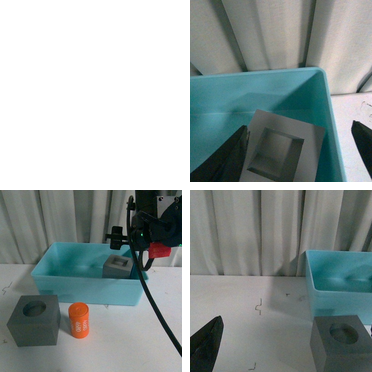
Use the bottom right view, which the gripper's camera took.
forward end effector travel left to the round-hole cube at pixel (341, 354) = 11.4 centimetres.
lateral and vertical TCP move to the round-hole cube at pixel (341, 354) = Right: 9.4 centimetres / down: 17.8 centimetres.
